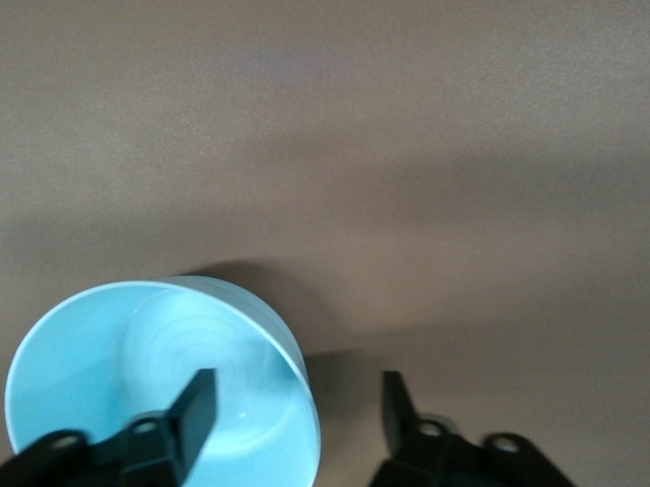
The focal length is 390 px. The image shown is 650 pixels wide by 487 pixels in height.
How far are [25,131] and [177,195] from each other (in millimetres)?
70

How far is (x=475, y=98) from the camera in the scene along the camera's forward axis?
0.508 feet

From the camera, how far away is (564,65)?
0.150 meters

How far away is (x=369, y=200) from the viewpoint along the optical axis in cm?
16.6

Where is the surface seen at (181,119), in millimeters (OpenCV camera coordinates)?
(-61, -52, 162)

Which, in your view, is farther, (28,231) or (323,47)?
(28,231)

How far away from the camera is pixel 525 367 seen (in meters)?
0.179

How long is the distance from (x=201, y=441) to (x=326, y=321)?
6.9 cm

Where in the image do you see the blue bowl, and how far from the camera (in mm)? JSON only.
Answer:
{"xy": [102, 366], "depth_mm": 176}

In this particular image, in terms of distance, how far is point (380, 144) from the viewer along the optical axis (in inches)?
6.32

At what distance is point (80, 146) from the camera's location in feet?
0.548

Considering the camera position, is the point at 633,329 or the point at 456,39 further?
the point at 633,329

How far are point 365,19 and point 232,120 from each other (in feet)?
0.215

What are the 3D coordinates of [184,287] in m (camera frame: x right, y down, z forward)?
(-0.049, 0.015, 0.134)

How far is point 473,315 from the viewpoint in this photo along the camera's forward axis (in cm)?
17.4

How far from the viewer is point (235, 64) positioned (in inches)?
6.17

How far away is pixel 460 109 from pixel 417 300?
0.082 metres
